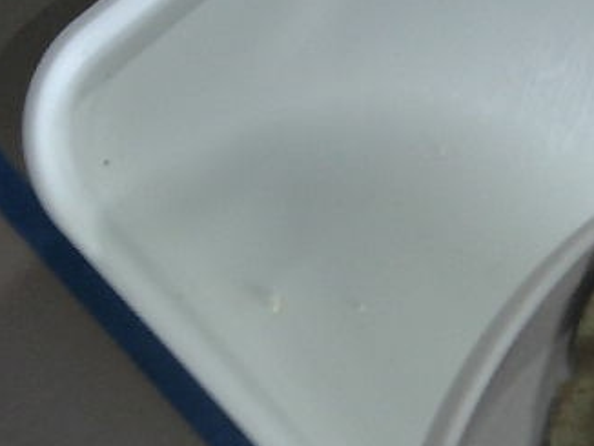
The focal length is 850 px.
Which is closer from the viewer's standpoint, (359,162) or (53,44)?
(53,44)

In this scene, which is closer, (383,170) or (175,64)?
(175,64)

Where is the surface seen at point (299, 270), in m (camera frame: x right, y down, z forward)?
(0.001, 0.013, 0.230)

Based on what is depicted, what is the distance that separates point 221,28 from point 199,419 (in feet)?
0.339

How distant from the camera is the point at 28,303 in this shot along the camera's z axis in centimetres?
21.2

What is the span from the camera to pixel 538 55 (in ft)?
0.803

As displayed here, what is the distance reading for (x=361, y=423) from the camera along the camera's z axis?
9.49 inches

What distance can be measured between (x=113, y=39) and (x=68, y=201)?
4.1 cm

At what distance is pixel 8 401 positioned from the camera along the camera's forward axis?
21.3 cm

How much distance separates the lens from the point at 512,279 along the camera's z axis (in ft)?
0.823

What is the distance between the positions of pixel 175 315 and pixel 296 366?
0.038 metres

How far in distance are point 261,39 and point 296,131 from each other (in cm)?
2.6

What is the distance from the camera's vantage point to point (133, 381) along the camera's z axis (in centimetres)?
22.2

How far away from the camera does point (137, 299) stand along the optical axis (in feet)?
0.698

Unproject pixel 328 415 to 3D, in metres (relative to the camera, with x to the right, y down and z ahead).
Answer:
(0.009, 0.054, 0.238)

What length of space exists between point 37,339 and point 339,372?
82 mm

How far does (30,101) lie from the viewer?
0.673 feet

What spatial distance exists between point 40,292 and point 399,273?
0.317ft

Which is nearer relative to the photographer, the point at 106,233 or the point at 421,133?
the point at 106,233

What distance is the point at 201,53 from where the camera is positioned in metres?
0.216

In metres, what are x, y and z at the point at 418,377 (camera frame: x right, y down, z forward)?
(0.035, 0.045, 0.245)
